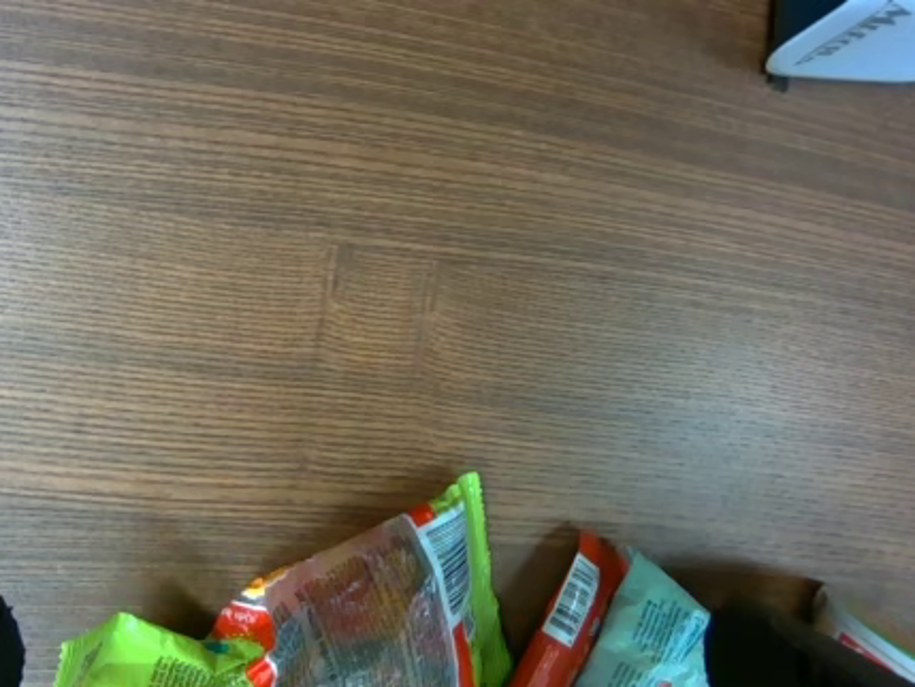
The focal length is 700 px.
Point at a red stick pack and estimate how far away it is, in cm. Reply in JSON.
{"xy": [562, 643], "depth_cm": 25.6}
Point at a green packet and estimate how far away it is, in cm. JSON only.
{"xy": [348, 670], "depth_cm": 21.9}
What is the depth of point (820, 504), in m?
0.294
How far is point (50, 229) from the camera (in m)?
0.220
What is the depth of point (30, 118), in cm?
21.4
